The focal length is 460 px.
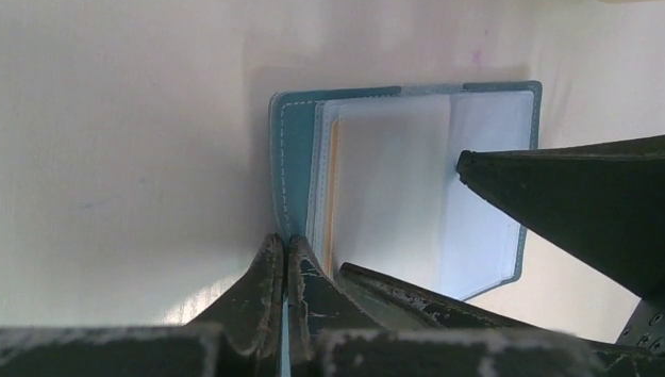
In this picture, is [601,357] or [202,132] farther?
[202,132]

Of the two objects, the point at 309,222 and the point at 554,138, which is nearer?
the point at 309,222

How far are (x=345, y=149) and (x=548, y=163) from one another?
0.235 feet

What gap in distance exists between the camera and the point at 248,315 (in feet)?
0.27

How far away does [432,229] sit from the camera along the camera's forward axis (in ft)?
0.67

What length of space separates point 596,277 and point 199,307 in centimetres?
31.2

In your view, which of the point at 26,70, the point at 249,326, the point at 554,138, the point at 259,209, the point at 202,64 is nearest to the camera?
the point at 249,326

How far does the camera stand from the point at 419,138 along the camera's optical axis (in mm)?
185

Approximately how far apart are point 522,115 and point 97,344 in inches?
9.07

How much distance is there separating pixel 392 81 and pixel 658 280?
11.5cm

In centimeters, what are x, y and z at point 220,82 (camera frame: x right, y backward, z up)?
(-3.2, -13.0, 3.1)

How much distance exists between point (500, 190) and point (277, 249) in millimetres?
102

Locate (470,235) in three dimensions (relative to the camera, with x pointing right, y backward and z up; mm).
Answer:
(65, -223, -22)

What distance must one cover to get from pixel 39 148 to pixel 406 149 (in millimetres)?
126

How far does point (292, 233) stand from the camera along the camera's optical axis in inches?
6.02

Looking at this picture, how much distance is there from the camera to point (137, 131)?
4.63 inches

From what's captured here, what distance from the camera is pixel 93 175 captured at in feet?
0.37

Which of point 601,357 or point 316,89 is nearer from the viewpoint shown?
point 601,357

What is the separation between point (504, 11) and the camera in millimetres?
209

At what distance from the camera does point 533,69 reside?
0.23m

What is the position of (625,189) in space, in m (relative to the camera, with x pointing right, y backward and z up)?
(0.094, -0.155, 0.000)

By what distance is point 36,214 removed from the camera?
10.5 centimetres

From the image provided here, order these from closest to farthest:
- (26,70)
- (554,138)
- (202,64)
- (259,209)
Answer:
(26,70) → (202,64) → (259,209) → (554,138)
